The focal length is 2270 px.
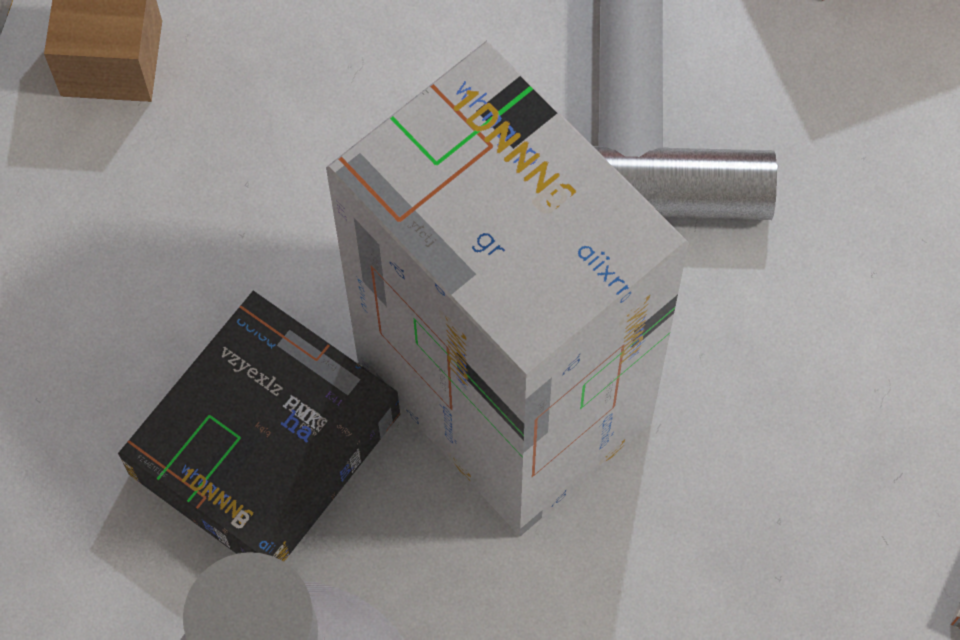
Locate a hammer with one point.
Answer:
[641,129]

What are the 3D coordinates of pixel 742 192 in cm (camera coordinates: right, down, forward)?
(10.0, -4.9, 86.4)

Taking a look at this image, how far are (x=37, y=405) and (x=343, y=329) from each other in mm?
119

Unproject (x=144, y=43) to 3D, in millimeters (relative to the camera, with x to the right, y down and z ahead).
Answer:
(-131, -108, 883)

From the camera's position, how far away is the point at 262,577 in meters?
0.53

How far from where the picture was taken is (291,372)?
2.738 ft

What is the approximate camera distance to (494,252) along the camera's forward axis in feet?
2.27

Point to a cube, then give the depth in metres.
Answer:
[104, 48], 0.874 metres

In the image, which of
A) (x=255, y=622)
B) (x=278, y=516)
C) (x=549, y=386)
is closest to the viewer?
(x=255, y=622)

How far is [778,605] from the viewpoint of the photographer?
831 millimetres

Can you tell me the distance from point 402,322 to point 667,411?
5.58 inches

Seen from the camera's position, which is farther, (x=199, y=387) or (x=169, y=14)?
(x=169, y=14)

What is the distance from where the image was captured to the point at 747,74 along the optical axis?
2.982ft

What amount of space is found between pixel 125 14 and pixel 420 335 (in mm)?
213

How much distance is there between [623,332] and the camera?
71.9 cm

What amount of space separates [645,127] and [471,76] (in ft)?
0.57

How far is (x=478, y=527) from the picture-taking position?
842mm

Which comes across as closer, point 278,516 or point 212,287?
point 278,516

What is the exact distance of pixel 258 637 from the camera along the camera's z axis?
1.711 ft
